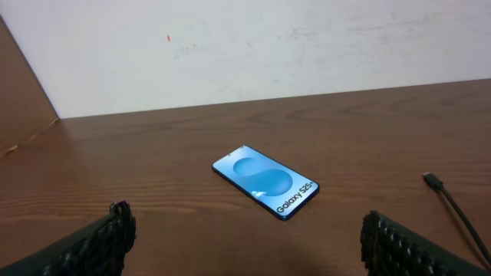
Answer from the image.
In image terms, to be aligned with the gripper, the phone must travel to the left.
The gripper is, relative to the black plug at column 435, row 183 in this image, on the left.
